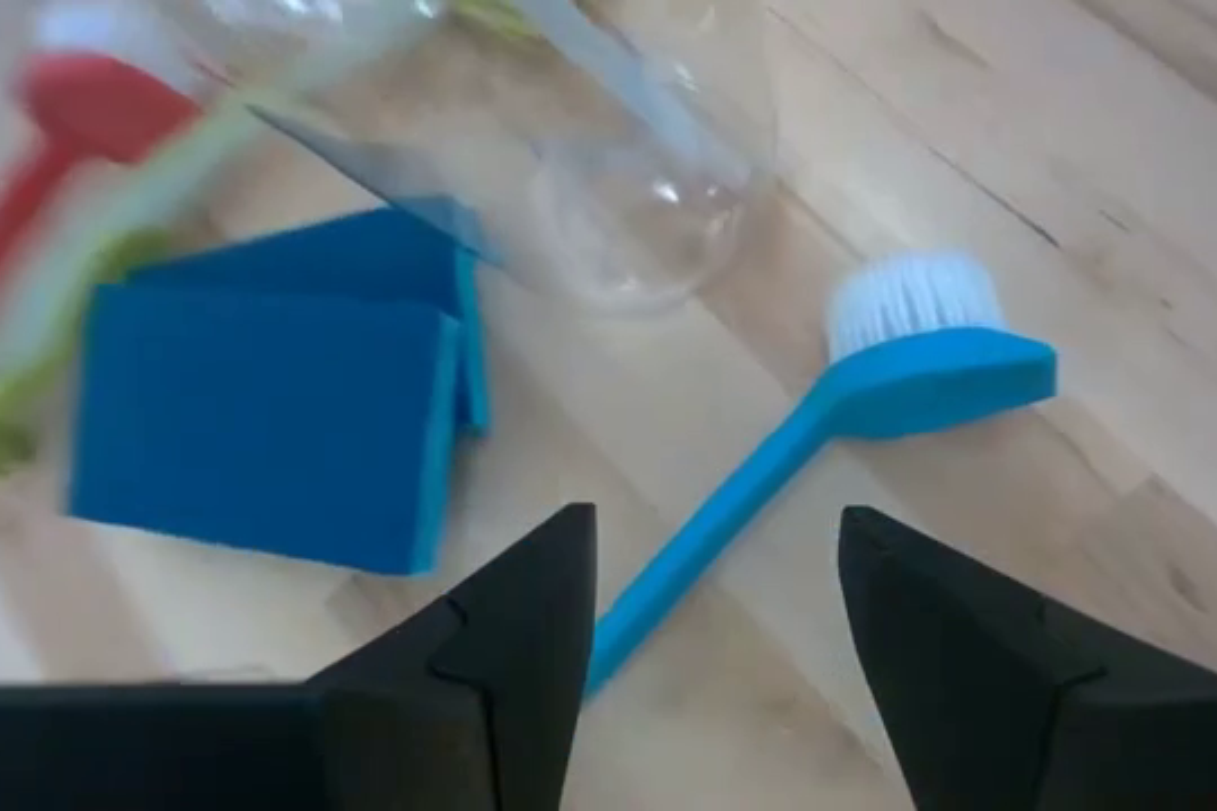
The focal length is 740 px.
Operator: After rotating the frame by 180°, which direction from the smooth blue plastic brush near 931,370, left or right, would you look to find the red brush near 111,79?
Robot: Right.
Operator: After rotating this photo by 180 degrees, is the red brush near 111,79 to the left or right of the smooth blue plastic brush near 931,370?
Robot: Right.
